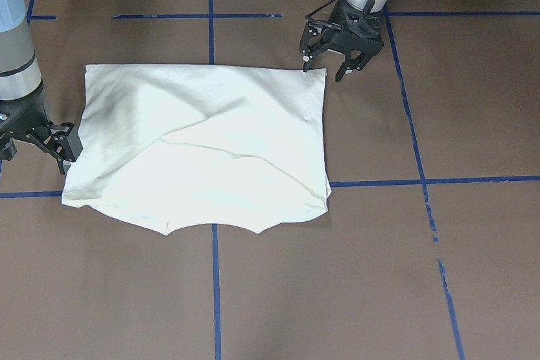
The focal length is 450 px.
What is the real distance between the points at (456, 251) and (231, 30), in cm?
62.2
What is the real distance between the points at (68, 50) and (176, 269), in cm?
50.8
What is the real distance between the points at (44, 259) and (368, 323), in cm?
56.1
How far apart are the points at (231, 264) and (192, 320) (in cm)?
10.9
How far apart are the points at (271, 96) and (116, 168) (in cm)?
32.4
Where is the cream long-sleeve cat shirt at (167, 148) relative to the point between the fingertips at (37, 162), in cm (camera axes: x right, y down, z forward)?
18.7, -1.7, 11.7
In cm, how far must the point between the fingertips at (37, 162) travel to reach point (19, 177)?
14.1
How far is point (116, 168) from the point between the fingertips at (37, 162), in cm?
14.6
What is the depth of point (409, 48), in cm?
98.7
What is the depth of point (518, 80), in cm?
96.7
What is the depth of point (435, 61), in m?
0.97
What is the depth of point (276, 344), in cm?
72.5
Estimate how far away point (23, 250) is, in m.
0.78
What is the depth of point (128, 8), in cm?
100.3
